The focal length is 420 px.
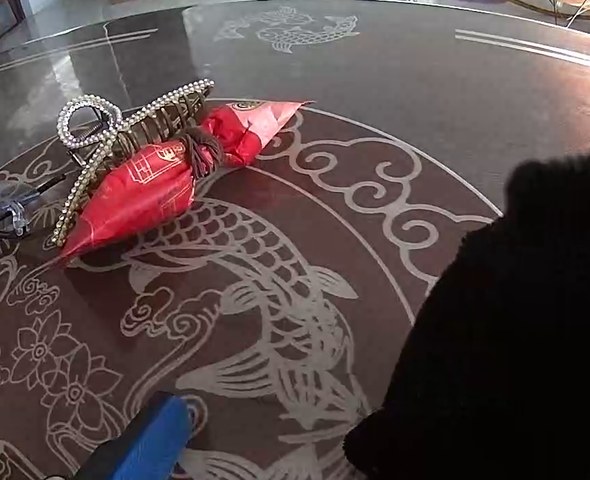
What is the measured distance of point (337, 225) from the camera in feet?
0.504

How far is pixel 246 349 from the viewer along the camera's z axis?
0.126 metres

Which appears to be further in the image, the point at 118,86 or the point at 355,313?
the point at 118,86

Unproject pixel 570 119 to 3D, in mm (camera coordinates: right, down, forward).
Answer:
(145, -69, 187)

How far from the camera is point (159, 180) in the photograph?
15.0cm

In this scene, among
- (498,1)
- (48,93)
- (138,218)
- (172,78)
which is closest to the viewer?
(138,218)

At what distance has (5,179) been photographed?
0.217 metres

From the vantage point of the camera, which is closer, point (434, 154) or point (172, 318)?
point (172, 318)

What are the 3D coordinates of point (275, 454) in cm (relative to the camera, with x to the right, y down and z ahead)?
(-0.7, 5.7, 10.4)

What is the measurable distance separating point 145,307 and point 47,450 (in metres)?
0.062

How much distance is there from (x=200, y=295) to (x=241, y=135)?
6.5 centimetres

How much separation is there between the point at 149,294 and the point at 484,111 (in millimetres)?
177

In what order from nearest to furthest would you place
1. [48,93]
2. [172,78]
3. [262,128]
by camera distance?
[262,128], [172,78], [48,93]

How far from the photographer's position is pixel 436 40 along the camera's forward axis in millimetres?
256

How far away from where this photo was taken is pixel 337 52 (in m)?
0.251

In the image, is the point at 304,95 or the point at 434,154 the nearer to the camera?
the point at 434,154

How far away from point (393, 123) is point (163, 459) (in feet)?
0.552

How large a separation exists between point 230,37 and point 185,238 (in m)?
0.201

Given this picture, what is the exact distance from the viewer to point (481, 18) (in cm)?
28.6

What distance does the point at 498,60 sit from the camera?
23.4 cm

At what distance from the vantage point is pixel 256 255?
149 mm

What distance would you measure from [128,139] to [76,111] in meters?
0.119

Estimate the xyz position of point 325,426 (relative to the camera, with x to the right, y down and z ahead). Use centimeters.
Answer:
(0.7, 5.0, 10.7)
